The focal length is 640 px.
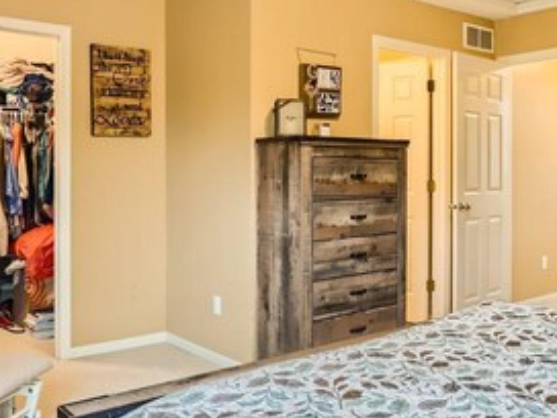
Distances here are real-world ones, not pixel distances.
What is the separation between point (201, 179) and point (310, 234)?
0.99 meters

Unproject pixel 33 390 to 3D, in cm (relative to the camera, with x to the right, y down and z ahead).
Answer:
(-110, 81, 295)

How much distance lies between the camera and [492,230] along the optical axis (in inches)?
210

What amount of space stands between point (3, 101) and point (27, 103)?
182 mm

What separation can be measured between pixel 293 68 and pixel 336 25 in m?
0.48

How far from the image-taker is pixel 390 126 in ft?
16.5

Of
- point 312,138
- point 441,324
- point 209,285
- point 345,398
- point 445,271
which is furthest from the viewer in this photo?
point 445,271

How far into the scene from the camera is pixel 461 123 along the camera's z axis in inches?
194

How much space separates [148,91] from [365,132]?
1.54m

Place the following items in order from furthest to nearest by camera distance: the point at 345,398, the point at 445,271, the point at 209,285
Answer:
the point at 445,271 > the point at 209,285 > the point at 345,398

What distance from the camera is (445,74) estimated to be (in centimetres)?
486

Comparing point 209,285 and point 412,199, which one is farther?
point 412,199

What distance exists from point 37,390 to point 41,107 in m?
2.75

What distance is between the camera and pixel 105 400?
62.5 inches

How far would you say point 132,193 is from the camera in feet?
14.6

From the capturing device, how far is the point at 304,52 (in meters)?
3.99

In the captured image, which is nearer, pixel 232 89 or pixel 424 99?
pixel 232 89

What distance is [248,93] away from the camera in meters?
3.78

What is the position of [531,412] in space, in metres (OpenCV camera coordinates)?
(0.47, 0.37, 1.18)

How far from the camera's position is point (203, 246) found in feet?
13.9

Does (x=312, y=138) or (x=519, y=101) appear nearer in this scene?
(x=312, y=138)

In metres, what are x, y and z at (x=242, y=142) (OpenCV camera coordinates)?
(-0.21, -0.41, 3.85)

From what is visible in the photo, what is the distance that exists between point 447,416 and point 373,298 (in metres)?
2.76
